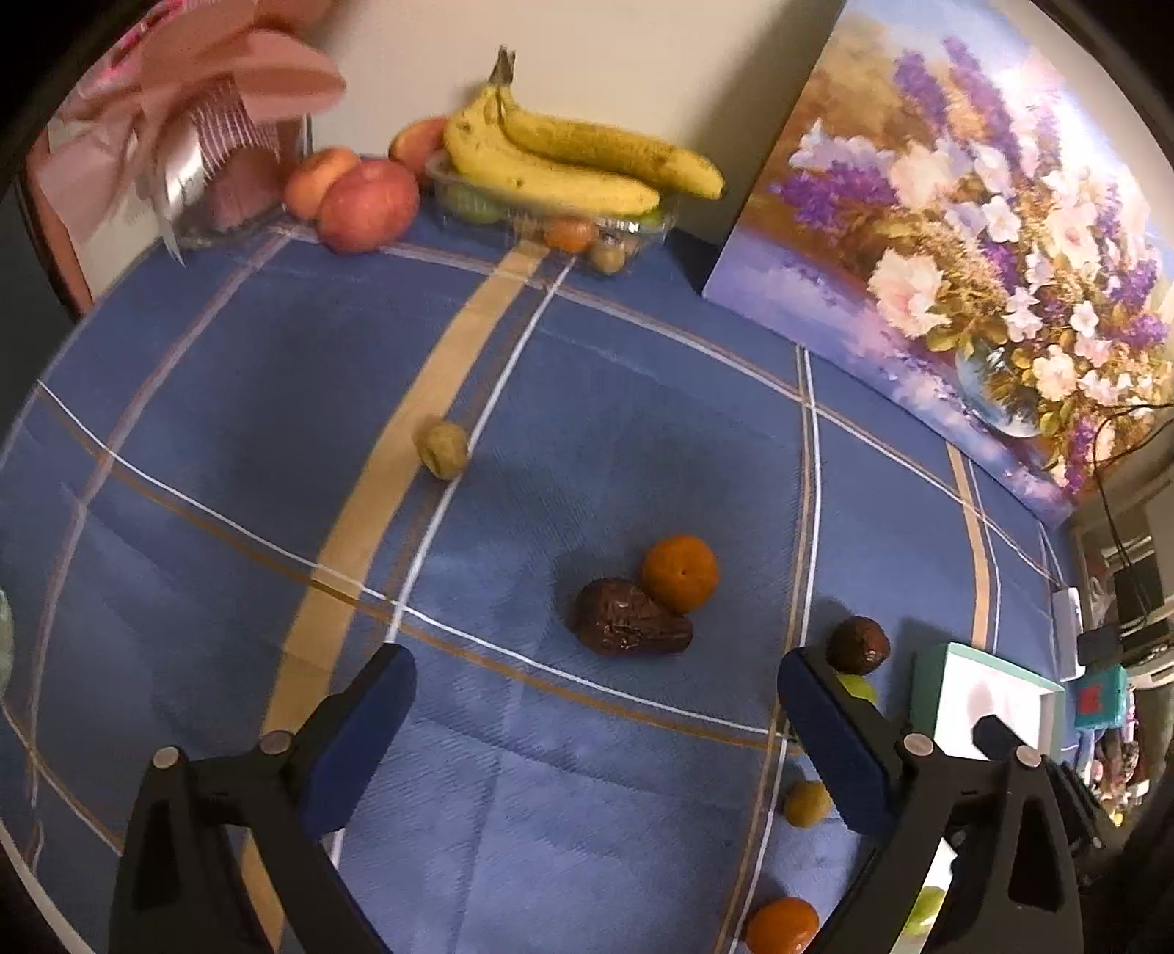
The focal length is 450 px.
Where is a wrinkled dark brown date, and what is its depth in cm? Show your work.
Pixel: (617, 617)
Endpoints: (633, 583), (633, 653)
Apparent size = 653 - 583 = 70 px
Physical size ~ 2.9 cm
Distance = focal length * physical size / apparent size = 450 * 2.9 / 70 = 18.6 cm
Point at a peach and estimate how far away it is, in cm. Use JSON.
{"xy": [373, 203], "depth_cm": 22.2}
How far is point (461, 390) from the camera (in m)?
0.228
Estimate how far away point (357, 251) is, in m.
0.246
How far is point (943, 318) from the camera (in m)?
0.262
